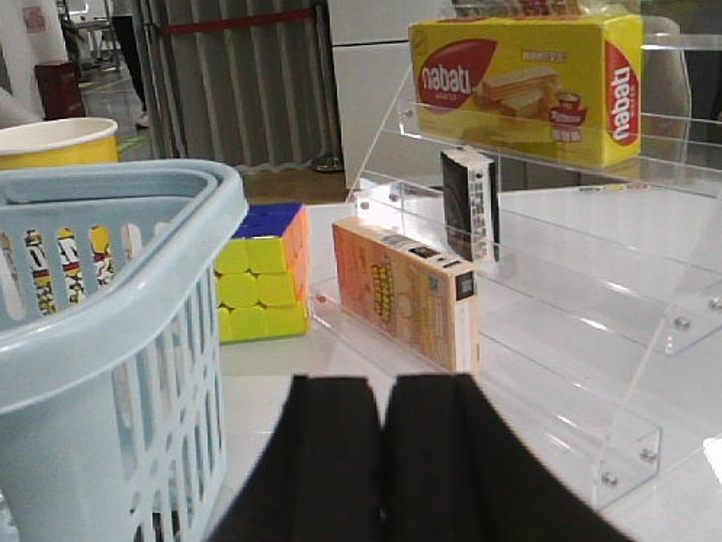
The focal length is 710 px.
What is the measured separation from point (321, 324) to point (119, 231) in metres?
0.237

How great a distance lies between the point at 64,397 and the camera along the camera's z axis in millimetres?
224

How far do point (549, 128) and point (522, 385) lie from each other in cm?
17.6

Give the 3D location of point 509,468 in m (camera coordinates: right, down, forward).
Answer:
(0.018, 0.024, 0.087)

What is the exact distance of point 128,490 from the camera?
0.274 meters

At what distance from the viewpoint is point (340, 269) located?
59.7 cm

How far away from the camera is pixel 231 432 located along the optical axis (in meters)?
0.479

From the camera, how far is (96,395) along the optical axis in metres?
0.236

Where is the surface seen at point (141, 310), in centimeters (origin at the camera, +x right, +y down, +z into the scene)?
(-7.1, 1.2, 23.3)

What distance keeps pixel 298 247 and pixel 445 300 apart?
171 mm

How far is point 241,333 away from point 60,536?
0.343 meters

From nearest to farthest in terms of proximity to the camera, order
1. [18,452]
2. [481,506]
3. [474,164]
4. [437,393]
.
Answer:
[481,506], [437,393], [18,452], [474,164]

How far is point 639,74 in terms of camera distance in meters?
0.443

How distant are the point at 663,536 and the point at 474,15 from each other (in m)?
0.401

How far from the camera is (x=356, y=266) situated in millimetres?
571

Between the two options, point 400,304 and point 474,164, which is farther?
point 400,304

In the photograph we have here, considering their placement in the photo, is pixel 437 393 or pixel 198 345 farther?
pixel 198 345

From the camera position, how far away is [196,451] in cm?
36.6

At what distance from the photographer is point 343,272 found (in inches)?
23.35

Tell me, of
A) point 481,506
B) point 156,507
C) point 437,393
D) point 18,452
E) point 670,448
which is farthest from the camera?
point 670,448

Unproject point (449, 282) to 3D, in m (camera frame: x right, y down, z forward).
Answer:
(0.058, 0.008, 0.469)

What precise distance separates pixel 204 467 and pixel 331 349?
20.6 cm

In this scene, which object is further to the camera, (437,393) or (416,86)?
(416,86)
